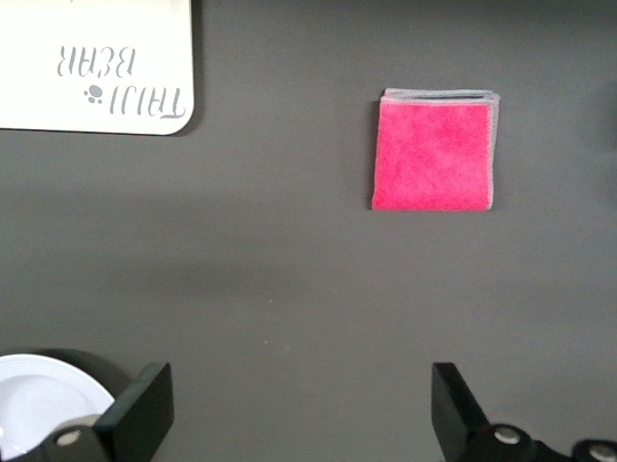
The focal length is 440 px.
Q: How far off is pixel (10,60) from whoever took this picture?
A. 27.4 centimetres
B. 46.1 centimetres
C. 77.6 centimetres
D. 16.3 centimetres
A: B. 46.1 centimetres
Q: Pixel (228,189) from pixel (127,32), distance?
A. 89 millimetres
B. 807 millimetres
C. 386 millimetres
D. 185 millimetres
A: D. 185 millimetres
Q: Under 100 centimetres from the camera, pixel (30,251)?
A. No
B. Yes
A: B. Yes
